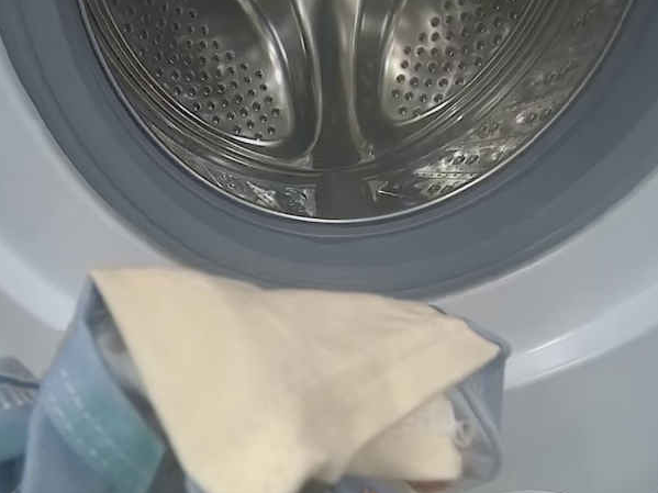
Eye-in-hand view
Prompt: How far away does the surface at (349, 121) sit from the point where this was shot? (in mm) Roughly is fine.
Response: 642 millimeters.

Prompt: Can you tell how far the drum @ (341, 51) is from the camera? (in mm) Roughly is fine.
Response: The drum @ (341, 51) sits about 596 millimeters away.

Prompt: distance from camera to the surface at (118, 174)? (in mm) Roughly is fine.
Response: Around 265 millimeters.

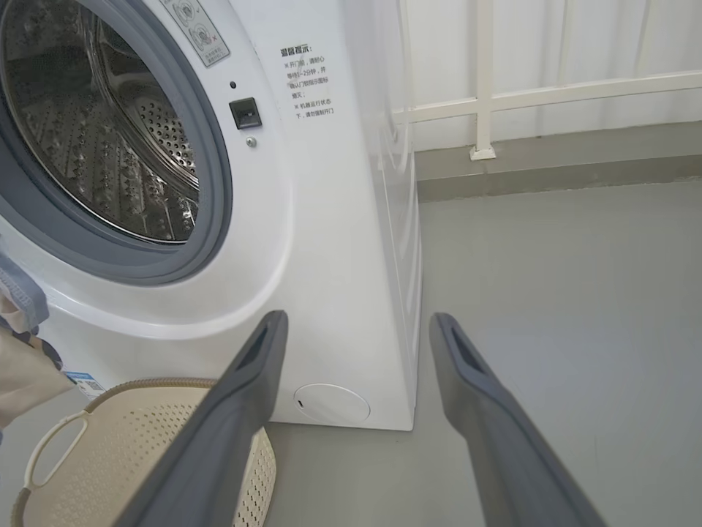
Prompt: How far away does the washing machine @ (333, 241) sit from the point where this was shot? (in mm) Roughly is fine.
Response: 322 millimeters.

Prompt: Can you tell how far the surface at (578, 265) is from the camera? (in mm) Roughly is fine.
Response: The surface at (578, 265) sits about 721 millimeters away.

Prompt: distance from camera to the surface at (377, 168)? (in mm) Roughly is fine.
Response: Around 298 millimeters.

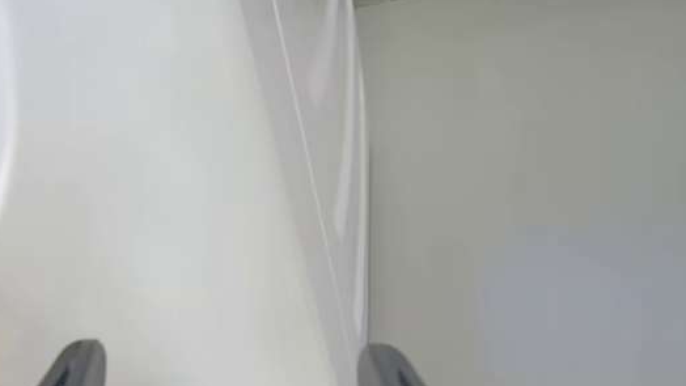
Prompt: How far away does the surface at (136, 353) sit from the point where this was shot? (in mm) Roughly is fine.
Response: 316 millimeters.

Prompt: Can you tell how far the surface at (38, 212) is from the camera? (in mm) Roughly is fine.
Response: The surface at (38, 212) sits about 251 millimeters away.

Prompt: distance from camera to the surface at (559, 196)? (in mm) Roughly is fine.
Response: Around 621 millimeters.

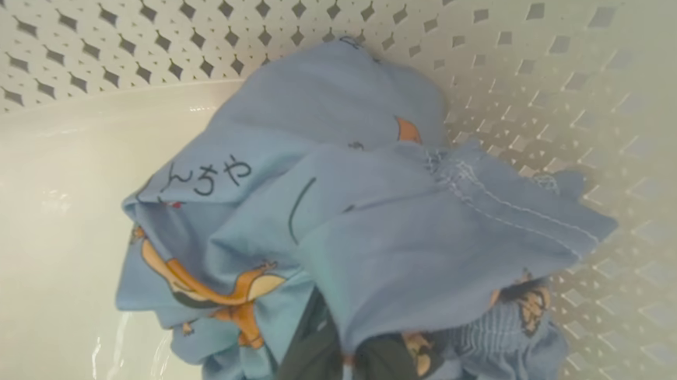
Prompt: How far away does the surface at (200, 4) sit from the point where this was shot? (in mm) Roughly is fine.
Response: 124 millimeters.

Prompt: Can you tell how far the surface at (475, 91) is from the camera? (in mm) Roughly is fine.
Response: The surface at (475, 91) sits about 142 millimeters away.

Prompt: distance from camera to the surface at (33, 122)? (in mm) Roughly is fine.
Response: Around 160 millimeters.

